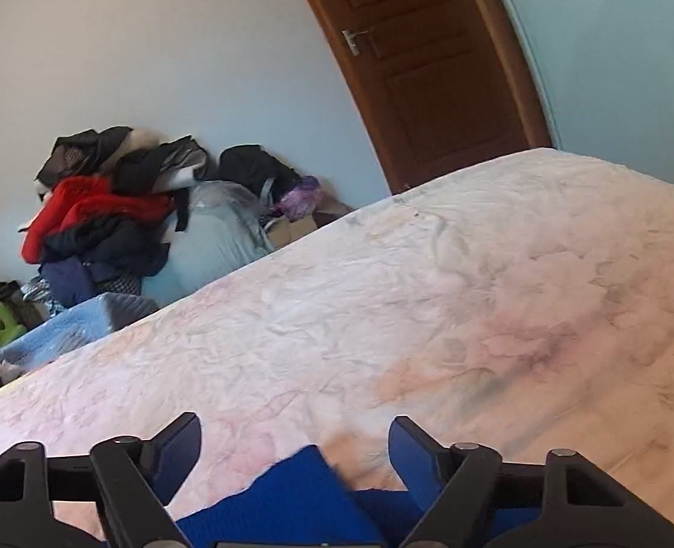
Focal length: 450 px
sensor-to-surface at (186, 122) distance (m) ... 2.11
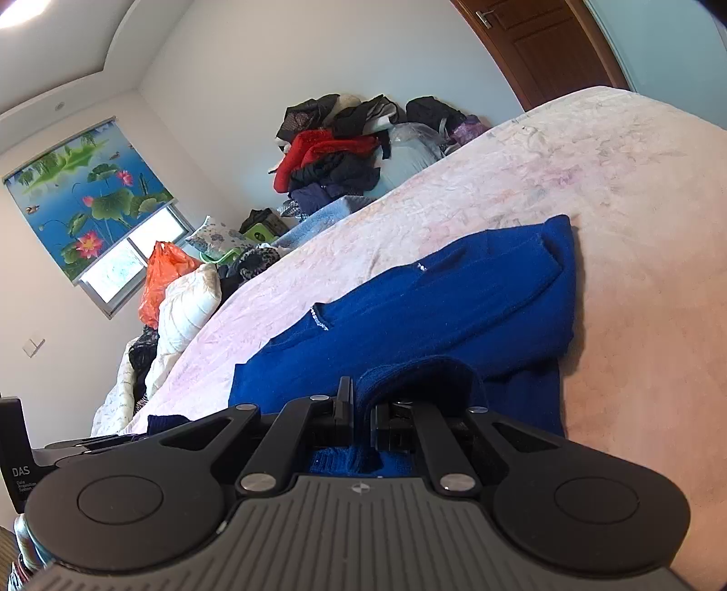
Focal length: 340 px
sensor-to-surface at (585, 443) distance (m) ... 0.14
